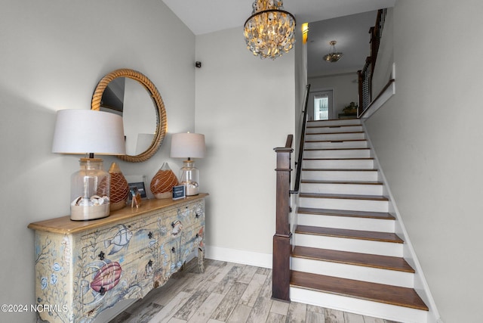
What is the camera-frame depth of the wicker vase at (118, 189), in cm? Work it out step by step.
Opposite edges: (115, 162), (117, 210)
True size across the line of sight ~ 35.3 cm
Size in pixels = sqrt((117 - 115)**2 + (210 - 162)**2) = 48 px
Focal length ~ 220 px
Distance = focal length * true size / size in pixels = 220 * 35.3 / 48 = 161.8 cm
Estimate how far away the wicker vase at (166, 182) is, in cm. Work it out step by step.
Opposite edges: (164, 162), (164, 198)
True size across the line of sight ~ 34.5 cm
Size in pixels = 198 - 162 = 36 px
Distance = focal length * true size / size in pixels = 220 * 34.5 / 36 = 210.8 cm
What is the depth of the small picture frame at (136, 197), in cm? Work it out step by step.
Opposite edges: (135, 187), (136, 208)
True size across the line of sight ~ 16.9 cm
Size in pixels = sqrt((136 - 135)**2 + (208 - 187)**2) = 21 px
Distance = focal length * true size / size in pixels = 220 * 16.9 / 21 = 177.0 cm
